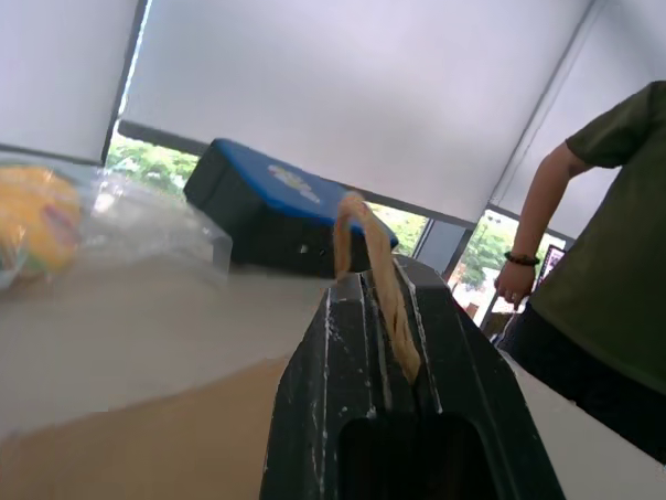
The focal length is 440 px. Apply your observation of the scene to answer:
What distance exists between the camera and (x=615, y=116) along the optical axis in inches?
36.21

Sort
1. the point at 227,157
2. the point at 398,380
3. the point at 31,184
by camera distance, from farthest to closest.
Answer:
the point at 227,157, the point at 31,184, the point at 398,380

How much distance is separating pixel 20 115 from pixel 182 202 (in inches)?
14.02

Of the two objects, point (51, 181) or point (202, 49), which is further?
point (202, 49)

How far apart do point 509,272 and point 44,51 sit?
953 millimetres

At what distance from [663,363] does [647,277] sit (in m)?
0.181

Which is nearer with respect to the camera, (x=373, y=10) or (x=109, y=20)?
(x=109, y=20)

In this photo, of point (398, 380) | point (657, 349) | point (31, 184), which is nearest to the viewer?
point (398, 380)

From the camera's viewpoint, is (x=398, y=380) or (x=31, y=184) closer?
(x=398, y=380)

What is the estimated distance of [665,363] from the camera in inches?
34.53

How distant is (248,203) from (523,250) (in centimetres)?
68.2

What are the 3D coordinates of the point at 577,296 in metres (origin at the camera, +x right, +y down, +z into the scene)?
(0.544, 0.104, 0.955)

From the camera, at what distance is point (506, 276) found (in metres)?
0.992

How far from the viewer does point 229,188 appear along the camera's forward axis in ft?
1.949

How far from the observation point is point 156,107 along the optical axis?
30.44 inches

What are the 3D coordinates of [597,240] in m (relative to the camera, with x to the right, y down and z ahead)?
(0.586, -0.022, 0.951)

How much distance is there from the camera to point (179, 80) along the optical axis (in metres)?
0.772

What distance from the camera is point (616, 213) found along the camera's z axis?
929 millimetres

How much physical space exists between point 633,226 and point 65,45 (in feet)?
3.551

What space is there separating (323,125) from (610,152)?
63.3 cm

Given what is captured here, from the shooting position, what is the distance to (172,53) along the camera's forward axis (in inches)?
29.25

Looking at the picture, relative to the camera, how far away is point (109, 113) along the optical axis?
2.353 feet

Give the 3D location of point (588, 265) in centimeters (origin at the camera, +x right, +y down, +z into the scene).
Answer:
(56.7, 3.5, 95.2)
